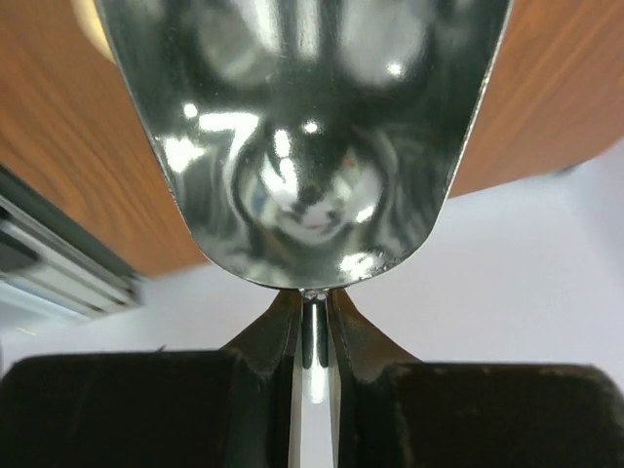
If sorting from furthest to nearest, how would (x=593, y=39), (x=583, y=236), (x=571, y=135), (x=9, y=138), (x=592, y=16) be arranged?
(x=583, y=236) → (x=571, y=135) → (x=593, y=39) → (x=592, y=16) → (x=9, y=138)

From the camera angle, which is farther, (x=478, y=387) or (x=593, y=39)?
(x=593, y=39)

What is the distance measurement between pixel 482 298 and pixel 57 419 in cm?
62.4

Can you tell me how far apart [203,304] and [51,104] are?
37.5 centimetres

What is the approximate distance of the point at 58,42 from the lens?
184mm

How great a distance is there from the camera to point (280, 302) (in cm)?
11.4

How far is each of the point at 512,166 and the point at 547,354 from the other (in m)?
0.283

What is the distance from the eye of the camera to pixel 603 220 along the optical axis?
63.1 centimetres

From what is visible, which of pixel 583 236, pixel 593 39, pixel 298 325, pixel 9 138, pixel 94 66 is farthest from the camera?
pixel 583 236

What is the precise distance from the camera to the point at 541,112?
1.336 feet

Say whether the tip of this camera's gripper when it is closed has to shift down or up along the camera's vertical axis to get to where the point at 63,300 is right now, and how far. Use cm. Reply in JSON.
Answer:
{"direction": "down", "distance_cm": 5.6}

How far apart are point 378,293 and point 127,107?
0.432 meters

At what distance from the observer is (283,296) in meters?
0.119

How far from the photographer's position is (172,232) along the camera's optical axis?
399 millimetres

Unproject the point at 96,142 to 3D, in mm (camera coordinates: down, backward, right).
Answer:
(-64, -251, -148)

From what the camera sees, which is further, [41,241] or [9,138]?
[41,241]

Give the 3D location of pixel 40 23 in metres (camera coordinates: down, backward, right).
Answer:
(-0.099, -0.174, -0.128)

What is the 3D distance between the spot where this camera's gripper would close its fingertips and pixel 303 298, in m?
0.033

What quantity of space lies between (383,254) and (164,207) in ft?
0.984

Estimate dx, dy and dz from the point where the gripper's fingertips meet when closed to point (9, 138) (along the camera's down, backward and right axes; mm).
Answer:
(-79, -78, -185)

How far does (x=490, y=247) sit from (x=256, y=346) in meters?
0.617

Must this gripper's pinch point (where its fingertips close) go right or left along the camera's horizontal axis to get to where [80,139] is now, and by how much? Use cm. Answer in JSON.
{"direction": "left", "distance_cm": 15.3}

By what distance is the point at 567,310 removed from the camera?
59.4 centimetres

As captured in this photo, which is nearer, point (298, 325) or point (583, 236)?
point (298, 325)

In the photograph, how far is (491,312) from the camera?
581 millimetres

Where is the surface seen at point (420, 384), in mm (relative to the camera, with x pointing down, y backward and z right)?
(12, -32, 9)

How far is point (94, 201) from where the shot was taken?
1.014ft
